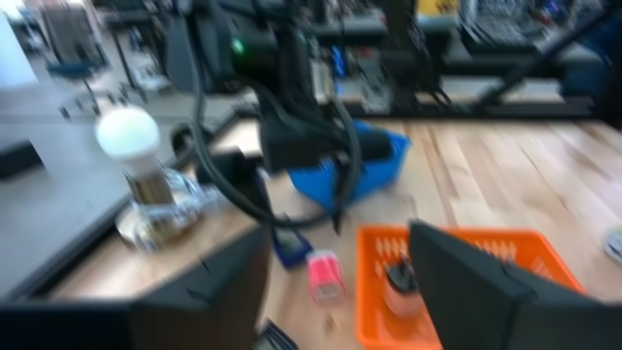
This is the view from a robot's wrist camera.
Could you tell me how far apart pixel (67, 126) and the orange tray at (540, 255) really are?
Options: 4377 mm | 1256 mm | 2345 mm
4377 mm

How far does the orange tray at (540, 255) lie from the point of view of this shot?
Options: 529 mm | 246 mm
246 mm

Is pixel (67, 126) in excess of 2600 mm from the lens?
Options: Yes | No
Yes

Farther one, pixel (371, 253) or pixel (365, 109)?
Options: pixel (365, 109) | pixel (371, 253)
pixel (365, 109)

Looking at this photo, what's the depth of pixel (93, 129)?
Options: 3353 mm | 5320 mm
3353 mm

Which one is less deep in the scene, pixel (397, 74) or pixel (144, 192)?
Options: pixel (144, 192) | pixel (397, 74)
pixel (144, 192)

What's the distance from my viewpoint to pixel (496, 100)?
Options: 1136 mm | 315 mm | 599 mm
599 mm

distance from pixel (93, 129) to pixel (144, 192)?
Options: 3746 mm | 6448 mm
3746 mm

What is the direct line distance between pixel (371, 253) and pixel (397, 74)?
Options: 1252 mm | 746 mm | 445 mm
445 mm

